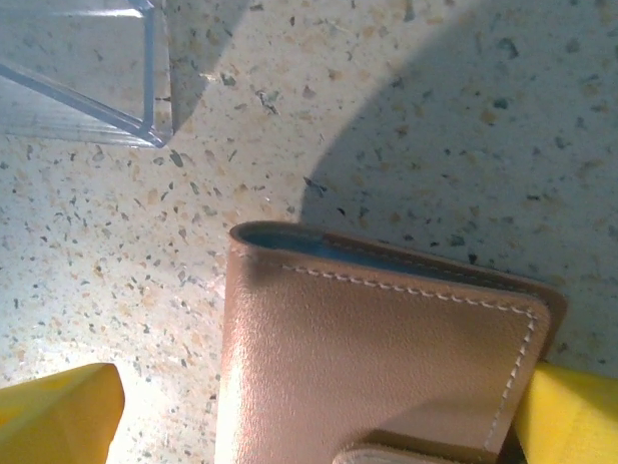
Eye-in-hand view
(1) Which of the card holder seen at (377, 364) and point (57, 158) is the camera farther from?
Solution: point (57, 158)
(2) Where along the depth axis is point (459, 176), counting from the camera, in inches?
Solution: 3.5
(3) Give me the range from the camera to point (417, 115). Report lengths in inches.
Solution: 3.5
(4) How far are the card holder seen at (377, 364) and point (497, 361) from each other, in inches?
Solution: 1.0
